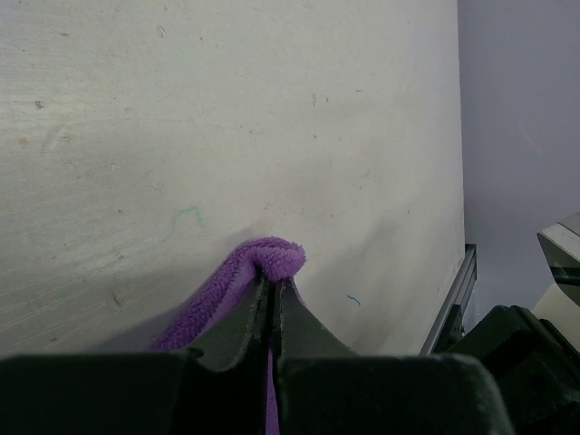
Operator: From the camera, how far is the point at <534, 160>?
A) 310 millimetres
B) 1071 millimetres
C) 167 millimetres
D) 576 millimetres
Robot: D)
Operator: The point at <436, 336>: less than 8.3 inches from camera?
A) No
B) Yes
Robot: A)
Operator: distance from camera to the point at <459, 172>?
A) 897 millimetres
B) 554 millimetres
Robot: B)
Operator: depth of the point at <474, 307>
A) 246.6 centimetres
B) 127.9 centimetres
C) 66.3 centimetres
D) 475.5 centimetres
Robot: C)
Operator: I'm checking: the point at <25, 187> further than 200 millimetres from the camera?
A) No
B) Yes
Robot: A)
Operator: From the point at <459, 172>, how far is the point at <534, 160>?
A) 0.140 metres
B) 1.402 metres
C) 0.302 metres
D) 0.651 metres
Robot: A)
